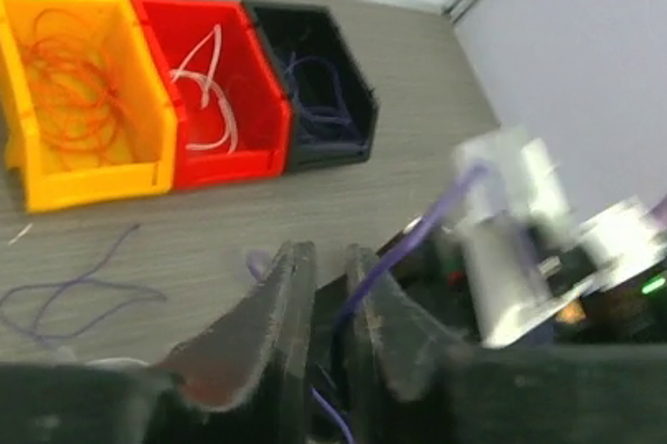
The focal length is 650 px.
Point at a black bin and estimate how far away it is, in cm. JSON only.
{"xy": [317, 73], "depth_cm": 74.9}
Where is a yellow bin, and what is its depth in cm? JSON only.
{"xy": [137, 164], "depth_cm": 54.4}
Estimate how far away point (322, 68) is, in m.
0.745
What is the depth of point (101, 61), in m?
0.614
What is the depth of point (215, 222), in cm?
61.2
